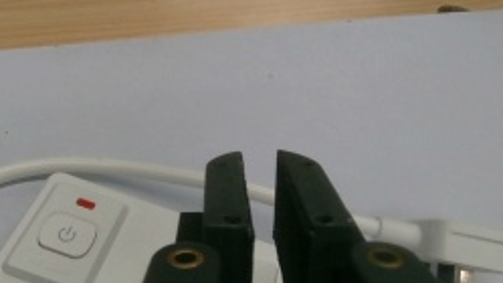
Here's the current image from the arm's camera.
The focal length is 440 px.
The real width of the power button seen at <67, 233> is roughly 17 mm.
